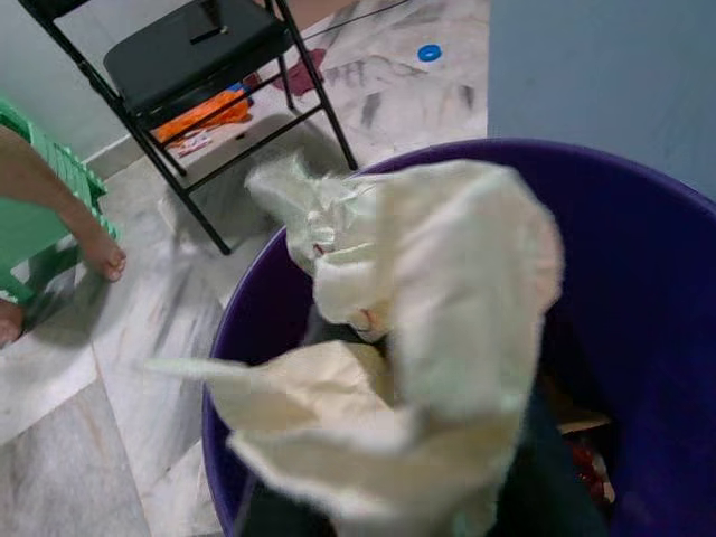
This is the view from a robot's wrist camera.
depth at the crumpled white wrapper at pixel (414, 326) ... 7 cm.
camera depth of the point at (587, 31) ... 31 cm.
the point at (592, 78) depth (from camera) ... 33 cm.
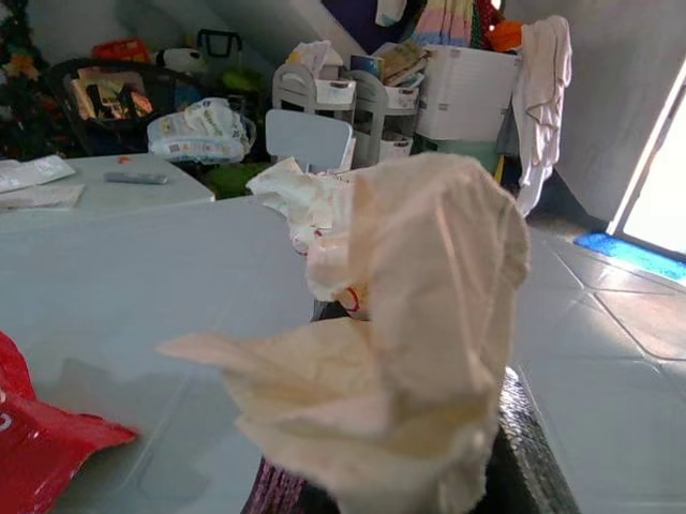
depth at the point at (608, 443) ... 25 cm.
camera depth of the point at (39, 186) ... 116 cm.
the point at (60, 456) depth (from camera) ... 17 cm.
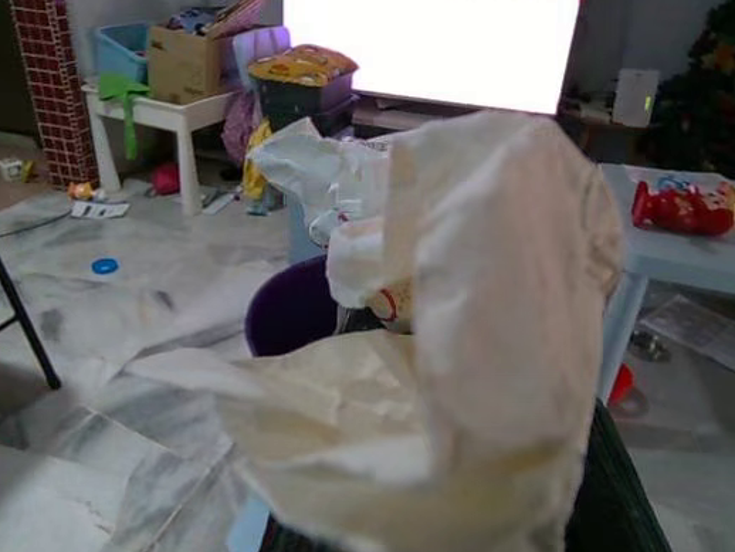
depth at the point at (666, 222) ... 107 cm.
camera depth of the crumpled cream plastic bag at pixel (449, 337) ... 7 cm.
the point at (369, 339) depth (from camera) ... 8 cm.
